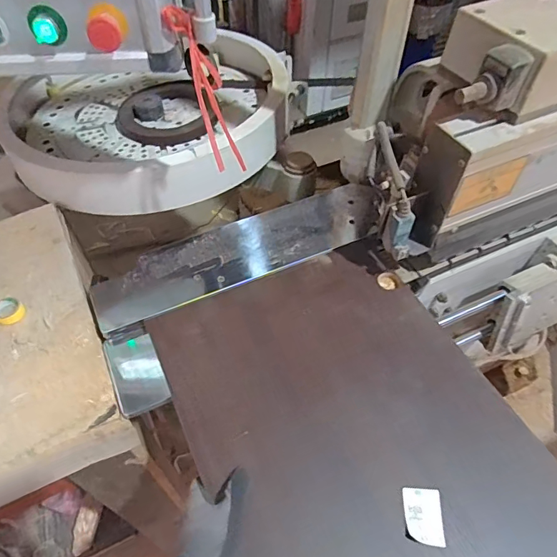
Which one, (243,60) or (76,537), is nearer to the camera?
(76,537)

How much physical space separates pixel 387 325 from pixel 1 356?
589 millimetres

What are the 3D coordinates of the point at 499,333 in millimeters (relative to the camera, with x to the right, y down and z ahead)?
(409, 103, 835)

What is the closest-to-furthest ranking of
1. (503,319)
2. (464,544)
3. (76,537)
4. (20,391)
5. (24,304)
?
(464,544) < (20,391) < (24,304) < (503,319) < (76,537)

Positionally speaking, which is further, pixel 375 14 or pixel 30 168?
pixel 30 168

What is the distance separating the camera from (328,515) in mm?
505

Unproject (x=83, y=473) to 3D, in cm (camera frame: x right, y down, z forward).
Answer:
(-32.1, 32.1, 69.5)

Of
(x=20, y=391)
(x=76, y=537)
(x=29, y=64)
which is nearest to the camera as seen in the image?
(x=29, y=64)

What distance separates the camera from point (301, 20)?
210.8 centimetres

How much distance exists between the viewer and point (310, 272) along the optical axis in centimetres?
73.1

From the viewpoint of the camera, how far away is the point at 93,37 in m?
0.509

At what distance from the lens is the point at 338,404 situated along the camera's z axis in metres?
0.589

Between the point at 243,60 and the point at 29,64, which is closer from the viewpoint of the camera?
the point at 29,64

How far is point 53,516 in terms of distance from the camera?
1.044m

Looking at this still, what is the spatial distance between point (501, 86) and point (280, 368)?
0.457m

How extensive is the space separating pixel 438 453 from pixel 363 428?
9.5 centimetres

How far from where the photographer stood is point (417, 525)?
19.78 inches

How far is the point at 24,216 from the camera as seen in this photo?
2.740 feet

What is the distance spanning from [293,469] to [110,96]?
100.7cm

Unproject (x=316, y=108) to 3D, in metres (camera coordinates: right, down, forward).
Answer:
(0.200, -0.898, 2.367)

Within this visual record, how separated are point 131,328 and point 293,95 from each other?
687 mm

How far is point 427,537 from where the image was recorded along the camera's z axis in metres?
0.494

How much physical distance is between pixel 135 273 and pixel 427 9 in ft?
7.636
